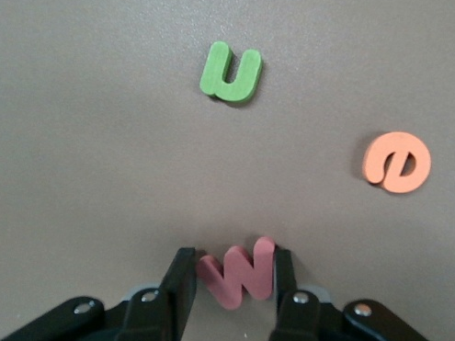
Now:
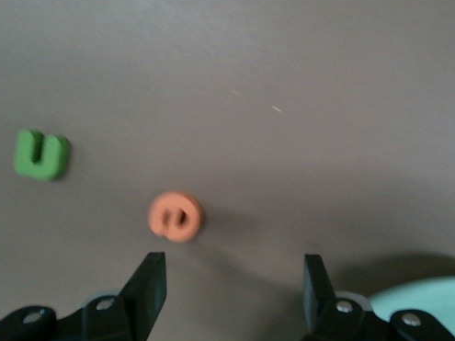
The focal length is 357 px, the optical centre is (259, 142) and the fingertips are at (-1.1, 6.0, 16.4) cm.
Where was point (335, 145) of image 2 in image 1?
out of view
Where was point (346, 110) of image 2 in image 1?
out of view
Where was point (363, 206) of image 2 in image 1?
out of view
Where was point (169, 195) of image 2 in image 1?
[396, 135]
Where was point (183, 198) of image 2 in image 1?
[415, 141]
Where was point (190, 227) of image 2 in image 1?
[418, 175]
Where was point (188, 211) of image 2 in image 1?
[419, 157]
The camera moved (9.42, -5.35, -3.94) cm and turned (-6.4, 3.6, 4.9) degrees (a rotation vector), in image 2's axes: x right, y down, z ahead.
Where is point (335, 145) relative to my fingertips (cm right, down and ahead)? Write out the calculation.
In image 1: out of view, so can't triangulate
Depth ≈ 19.0 cm
Right of the camera = (x − centre x) × depth / focal length = (335 − 259) × 19.0 / 357 = 4.0 cm
Down from the camera = (y − centre y) × depth / focal length = (145 − 142) × 19.0 / 357 = 0.2 cm
From the fingertips = (right, down, depth) − fingertips = (4.0, 0.2, 19.0) − (-1.1, 6.0, 16.4) = (5.1, -5.8, 2.6) cm
If I closed now, would that point be between the fingertips? no
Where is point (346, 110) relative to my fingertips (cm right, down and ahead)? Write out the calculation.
In image 1: out of view, so can't triangulate
Depth ≈ 18.8 cm
Right of the camera = (x − centre x) × depth / focal length = (346 − 259) × 18.8 / 357 = 4.6 cm
Down from the camera = (y − centre y) × depth / focal length = (110 − 142) × 18.8 / 357 = -1.7 cm
From the fingertips = (right, down, depth) − fingertips = (4.6, -1.7, 18.8) − (-1.1, 6.0, 16.4) = (5.7, -7.7, 2.4) cm
If I closed now, would that point be between the fingertips? no
